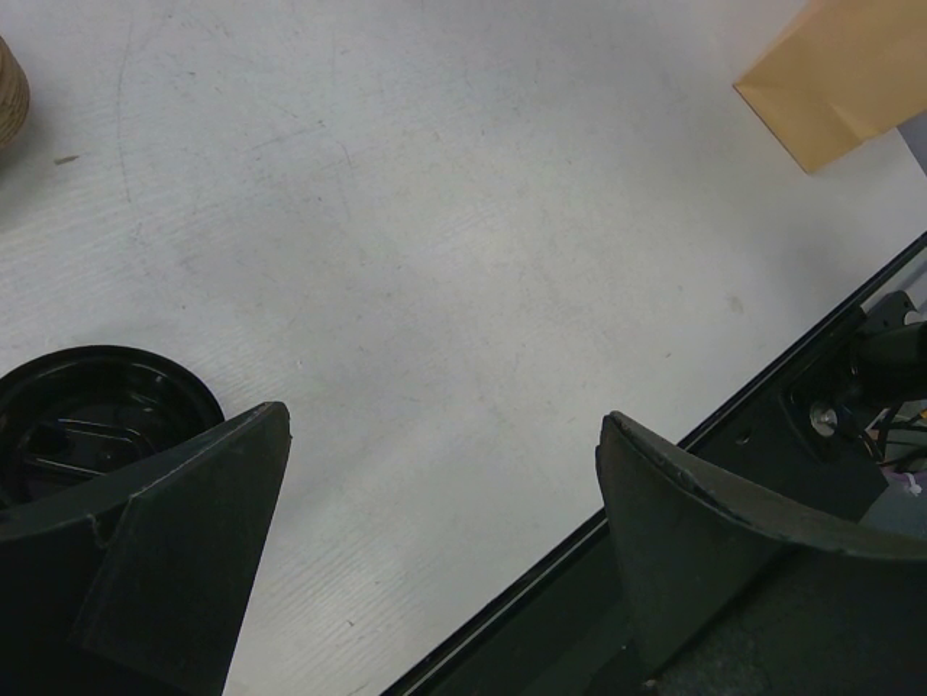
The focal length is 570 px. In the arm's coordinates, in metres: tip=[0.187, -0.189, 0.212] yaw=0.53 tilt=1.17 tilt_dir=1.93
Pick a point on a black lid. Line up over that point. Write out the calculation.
Black lid: pixel (84, 412)
Where the gripper would land: (332, 463)
Gap right in the picture ≈ -0.115 m
Gap up in the picture ≈ 0.014 m
Picture right, in the arm's axes = (cos(yaw), sin(yaw)) = (cos(0.53), sin(0.53)) = (0.863, 0.506)
Picture up, in the arm's axes = (-sin(yaw), cos(yaw)) = (-0.506, 0.863)
Move = gap right * picture right + gap up * picture up = -0.115 * (0.863, 0.506) + 0.014 * (-0.506, 0.863) = (-0.106, -0.046) m
Goal = tip + move = (0.187, -0.189) + (-0.106, -0.046) = (0.081, -0.235) m
Distance to move = sqrt((-0.106)^2 + (-0.046)^2) = 0.116 m
Already lined up (within 0.02 m)? 0.116 >= 0.02, so no
